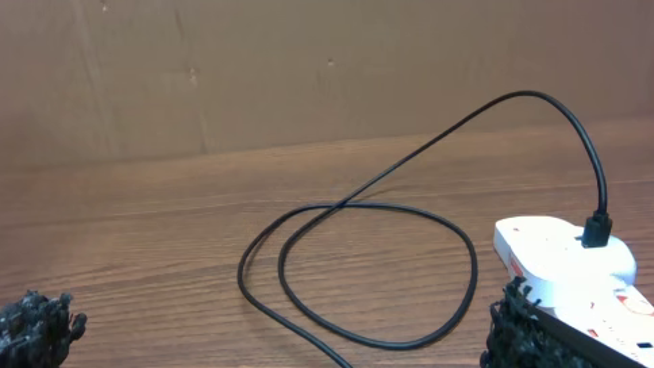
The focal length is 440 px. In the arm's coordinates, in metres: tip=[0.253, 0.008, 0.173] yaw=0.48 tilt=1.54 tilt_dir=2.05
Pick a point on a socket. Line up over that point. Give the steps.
Socket: pixel (584, 271)
Where the gripper would land: below the image
Offset right in the image ≈ 0.176 m
Offset up in the image ≈ 0.151 m
Image right, in the arm's axes = (cos(yaw), sin(yaw)) = (cos(0.48), sin(0.48)) = (0.887, 0.462)
Image up, in the arm's axes = (-sin(yaw), cos(yaw)) = (-0.462, 0.887)
Move = offset right × image right + offset up × image up = 0.176 × (0.887, 0.462) + 0.151 × (-0.462, 0.887) = (0.086, 0.215) m
New position = tip + move = (0.253, 0.008) + (0.086, 0.215) = (0.339, 0.223) m
Distance to move = √(0.086² + 0.215²) = 0.232 m
Already lined up (within 0.02 m)? 0.232 ≥ 0.02, so no
